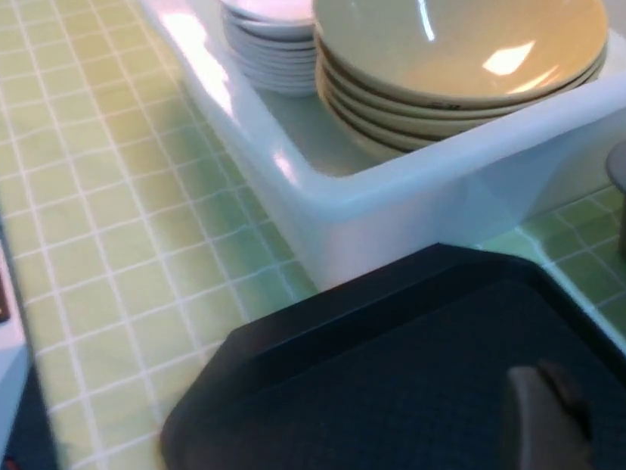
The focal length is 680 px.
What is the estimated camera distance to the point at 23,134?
68.2 cm

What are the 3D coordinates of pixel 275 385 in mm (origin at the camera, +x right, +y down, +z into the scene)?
(-26, 103, 474)

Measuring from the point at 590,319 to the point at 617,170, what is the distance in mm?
106

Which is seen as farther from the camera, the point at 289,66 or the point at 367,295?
the point at 289,66

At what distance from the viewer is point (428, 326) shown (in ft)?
1.625

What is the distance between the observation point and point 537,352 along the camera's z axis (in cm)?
47.4

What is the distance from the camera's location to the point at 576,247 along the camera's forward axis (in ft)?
1.767

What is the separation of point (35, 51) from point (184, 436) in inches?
20.22

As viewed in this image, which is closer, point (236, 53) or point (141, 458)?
point (141, 458)

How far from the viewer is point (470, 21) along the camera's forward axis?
23.11 inches

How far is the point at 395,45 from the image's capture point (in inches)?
22.86

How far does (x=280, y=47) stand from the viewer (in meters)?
0.628

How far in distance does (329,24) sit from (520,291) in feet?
0.833

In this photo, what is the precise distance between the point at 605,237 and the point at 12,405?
48.1cm

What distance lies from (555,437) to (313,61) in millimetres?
587

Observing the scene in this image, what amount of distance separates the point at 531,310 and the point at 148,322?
0.285 metres

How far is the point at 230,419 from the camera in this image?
0.460 m

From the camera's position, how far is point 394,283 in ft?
1.591

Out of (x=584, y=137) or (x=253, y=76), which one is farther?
(x=253, y=76)

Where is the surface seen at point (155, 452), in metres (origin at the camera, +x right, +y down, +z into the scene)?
(-0.102, 0.141, 0.453)

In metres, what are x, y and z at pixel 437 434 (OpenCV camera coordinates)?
(0.081, 0.129, 0.440)
